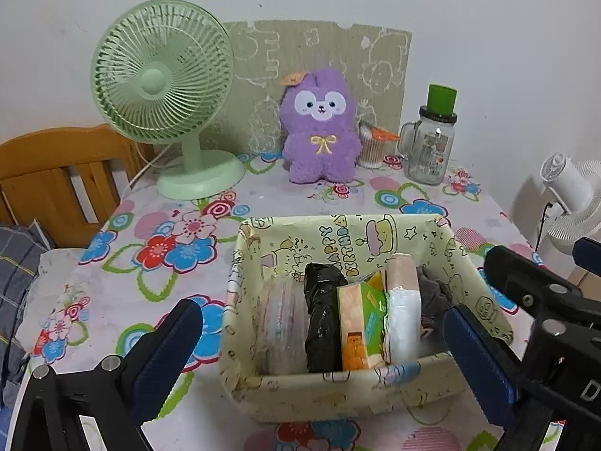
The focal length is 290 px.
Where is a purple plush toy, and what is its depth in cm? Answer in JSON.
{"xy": [320, 132], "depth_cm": 47.6}
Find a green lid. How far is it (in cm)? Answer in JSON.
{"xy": [442, 100], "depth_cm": 44.3}
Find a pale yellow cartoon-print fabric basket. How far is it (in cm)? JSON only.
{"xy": [346, 389], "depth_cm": 14.1}
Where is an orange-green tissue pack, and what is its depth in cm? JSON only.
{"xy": [359, 328], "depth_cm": 18.7}
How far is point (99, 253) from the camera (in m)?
0.331
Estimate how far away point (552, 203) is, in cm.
59.1
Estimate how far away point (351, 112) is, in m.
0.501
